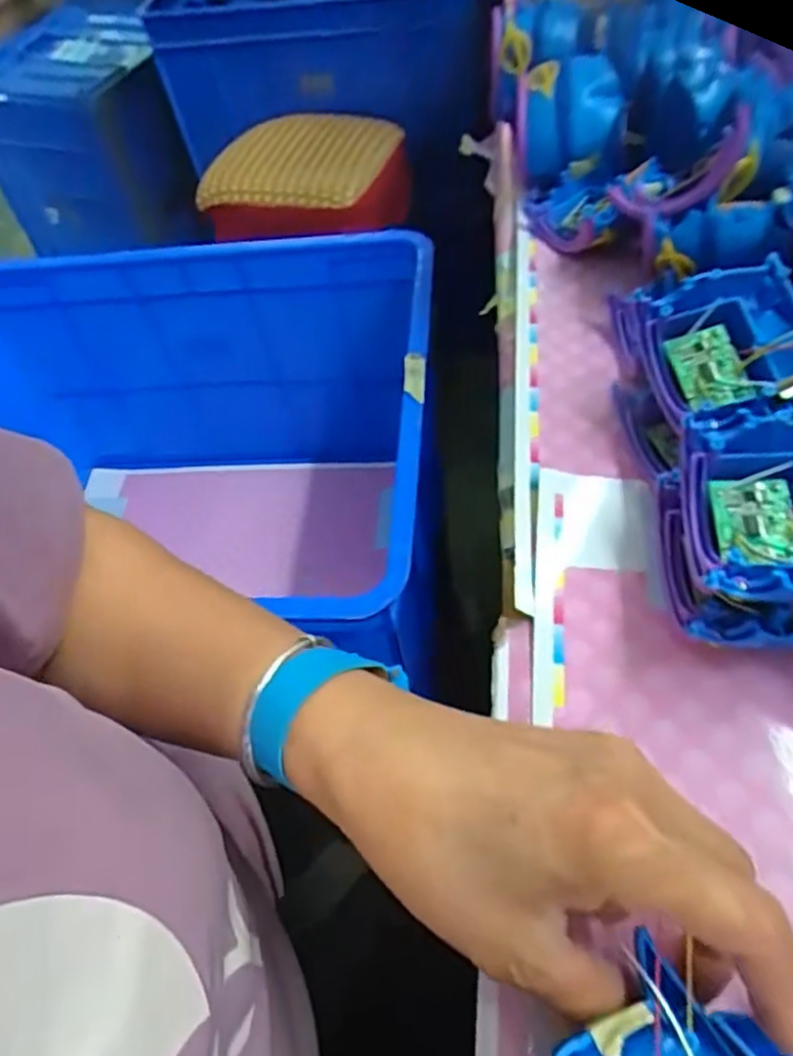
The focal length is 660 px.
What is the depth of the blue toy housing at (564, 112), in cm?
49.1
